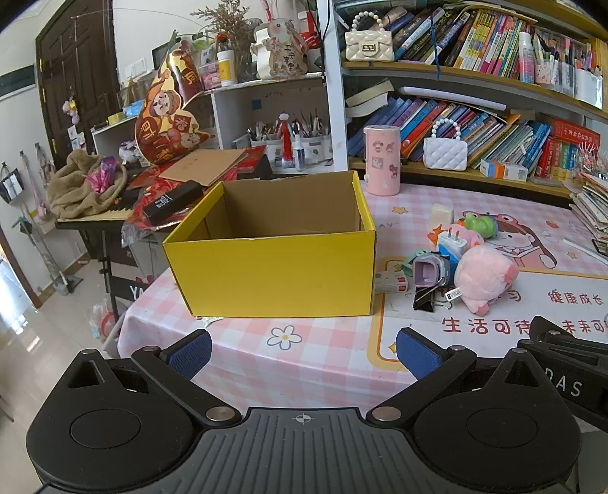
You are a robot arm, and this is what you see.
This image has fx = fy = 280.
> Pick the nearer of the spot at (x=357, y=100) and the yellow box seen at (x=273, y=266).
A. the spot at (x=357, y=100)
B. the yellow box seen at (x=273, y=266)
B
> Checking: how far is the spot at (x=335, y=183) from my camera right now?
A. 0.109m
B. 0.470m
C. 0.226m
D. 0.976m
B
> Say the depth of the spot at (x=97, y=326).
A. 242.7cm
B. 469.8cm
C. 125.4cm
C
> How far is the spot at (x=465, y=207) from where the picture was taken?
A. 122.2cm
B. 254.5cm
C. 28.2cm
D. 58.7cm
D
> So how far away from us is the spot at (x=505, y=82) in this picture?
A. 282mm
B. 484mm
B
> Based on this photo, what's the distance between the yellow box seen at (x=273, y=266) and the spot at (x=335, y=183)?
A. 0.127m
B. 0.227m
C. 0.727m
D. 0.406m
B
